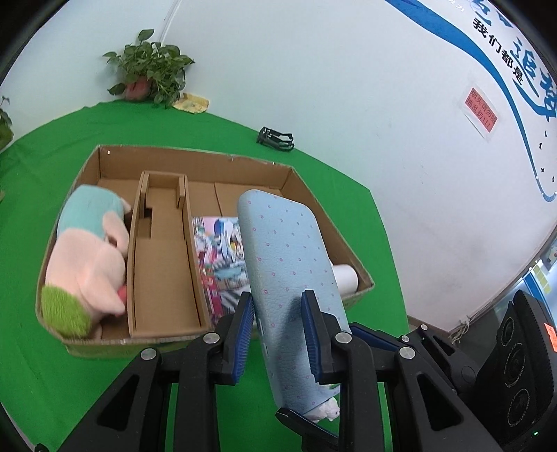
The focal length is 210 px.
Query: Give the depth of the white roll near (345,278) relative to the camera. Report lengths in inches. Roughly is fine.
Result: That's 12 inches.
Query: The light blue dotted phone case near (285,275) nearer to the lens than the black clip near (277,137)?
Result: Yes.
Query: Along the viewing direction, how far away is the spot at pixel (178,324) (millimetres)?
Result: It's about 181 millimetres away.
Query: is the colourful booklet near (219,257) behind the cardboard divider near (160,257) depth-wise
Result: Yes.
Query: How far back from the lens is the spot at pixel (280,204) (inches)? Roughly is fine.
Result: Depth: 6 inches.
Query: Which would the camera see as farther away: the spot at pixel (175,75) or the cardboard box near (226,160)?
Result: That would be the spot at pixel (175,75).
